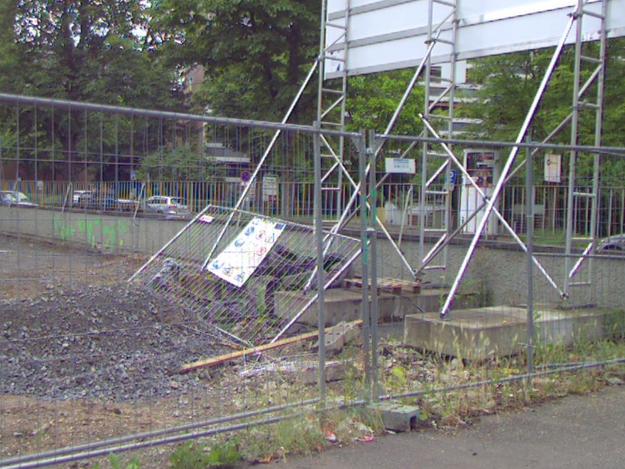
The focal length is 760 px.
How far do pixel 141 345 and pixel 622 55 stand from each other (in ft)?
104

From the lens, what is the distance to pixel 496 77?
109 feet

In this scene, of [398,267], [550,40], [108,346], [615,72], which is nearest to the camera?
[108,346]

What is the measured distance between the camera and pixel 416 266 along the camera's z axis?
10.8 m

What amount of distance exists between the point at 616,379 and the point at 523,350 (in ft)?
3.78

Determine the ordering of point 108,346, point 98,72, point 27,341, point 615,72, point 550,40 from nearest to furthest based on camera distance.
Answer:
point 27,341 < point 108,346 < point 550,40 < point 98,72 < point 615,72

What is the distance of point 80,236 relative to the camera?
1972 cm

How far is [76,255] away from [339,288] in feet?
31.5

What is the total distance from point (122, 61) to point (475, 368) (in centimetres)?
2124

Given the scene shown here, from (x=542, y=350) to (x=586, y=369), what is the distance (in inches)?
27.9

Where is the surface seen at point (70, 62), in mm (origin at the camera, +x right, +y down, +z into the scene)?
(-9684, -6654, 29112)

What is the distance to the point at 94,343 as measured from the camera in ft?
22.0

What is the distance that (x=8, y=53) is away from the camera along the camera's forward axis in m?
26.6

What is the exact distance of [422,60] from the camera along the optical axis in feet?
35.3

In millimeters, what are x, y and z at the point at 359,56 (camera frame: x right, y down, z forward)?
(662, -2681, 12237)

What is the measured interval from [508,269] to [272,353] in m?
3.99

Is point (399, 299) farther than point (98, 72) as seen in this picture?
No

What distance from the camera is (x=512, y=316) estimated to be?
8.24m

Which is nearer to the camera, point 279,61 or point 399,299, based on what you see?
point 399,299

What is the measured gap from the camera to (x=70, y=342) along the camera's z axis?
6.53 m

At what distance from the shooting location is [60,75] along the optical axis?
27506 mm

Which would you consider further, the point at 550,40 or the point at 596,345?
the point at 550,40

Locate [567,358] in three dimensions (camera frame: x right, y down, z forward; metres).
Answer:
(2.09, 1.01, 7.07)
